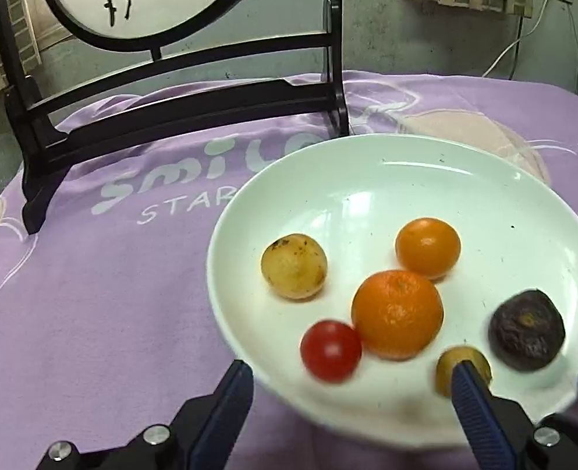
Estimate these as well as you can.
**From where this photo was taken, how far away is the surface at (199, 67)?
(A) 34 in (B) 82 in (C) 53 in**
A

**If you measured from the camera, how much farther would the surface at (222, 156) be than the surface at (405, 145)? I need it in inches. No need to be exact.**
2 in

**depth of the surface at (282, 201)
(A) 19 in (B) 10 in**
B

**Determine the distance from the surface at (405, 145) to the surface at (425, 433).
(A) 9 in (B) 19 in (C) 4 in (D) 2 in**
A

